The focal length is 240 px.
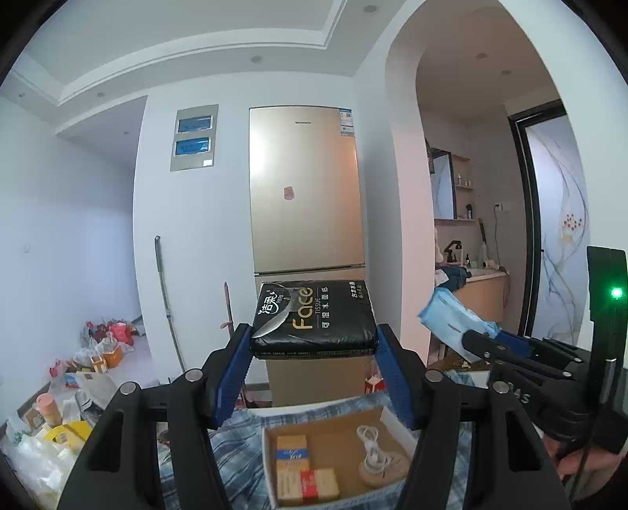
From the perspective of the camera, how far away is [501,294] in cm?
146.2

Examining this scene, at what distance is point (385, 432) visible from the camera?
362mm

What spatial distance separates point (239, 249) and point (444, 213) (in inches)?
66.34

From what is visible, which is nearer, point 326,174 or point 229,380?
point 229,380

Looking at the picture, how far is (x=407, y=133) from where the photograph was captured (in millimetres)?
1257

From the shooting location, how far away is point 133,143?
213.0 cm

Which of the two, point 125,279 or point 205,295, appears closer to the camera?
point 205,295

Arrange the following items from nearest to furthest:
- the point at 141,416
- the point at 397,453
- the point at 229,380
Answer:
the point at 141,416 → the point at 229,380 → the point at 397,453

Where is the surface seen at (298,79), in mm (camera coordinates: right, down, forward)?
(-120, -1414, 1566)

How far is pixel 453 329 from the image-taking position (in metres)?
0.189

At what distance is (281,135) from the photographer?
1.055 metres

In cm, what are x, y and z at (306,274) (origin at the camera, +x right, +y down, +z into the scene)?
(-3.4, 9.1, 111.4)

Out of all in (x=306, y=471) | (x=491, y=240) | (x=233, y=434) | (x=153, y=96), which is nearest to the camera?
(x=306, y=471)

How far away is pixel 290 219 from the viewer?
1088 millimetres

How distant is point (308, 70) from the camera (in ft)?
5.096

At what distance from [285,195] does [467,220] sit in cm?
168.1

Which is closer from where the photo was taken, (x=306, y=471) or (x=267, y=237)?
(x=306, y=471)

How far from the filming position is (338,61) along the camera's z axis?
143.8cm

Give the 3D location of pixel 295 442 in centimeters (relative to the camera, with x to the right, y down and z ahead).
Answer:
(-3.3, 33.1, 33.3)

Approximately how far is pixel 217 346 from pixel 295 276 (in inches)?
36.69

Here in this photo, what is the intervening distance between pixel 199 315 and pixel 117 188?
2.625 m

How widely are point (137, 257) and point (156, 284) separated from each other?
0.831 feet

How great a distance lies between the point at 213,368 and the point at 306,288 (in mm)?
69
